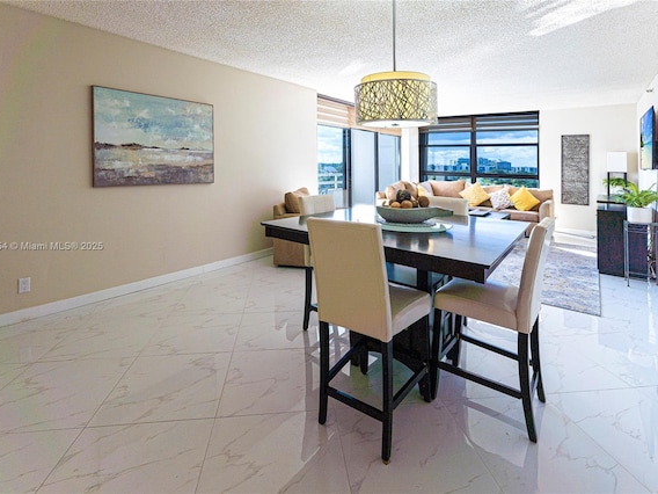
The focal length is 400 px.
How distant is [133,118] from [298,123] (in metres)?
2.65

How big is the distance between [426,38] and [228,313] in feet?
10.2

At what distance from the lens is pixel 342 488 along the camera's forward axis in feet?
5.22

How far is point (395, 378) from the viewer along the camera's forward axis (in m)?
2.37

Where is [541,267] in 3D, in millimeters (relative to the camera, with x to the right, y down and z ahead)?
(999, 95, 1906)

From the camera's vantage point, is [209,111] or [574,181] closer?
[209,111]

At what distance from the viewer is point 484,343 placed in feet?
7.50

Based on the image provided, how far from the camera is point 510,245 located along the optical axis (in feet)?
6.63

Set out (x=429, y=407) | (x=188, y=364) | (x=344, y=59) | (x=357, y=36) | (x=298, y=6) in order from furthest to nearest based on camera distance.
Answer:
1. (x=344, y=59)
2. (x=357, y=36)
3. (x=298, y=6)
4. (x=188, y=364)
5. (x=429, y=407)

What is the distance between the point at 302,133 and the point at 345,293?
4.79 metres

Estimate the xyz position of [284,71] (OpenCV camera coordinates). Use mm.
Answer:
(-563, -2213, 5081)

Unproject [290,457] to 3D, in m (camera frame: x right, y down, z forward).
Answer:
(-0.17, 0.91, 1.75)

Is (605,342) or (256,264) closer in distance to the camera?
(605,342)

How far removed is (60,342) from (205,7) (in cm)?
276

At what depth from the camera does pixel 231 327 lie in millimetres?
3187

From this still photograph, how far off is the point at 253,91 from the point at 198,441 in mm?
4523

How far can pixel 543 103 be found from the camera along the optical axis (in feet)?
24.4

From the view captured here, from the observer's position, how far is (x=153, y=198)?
4.28 meters

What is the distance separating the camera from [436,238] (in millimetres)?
2142

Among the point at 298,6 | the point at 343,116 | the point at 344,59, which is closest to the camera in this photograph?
the point at 298,6

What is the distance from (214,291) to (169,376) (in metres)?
1.73

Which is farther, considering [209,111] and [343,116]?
[343,116]

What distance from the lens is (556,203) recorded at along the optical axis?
802cm
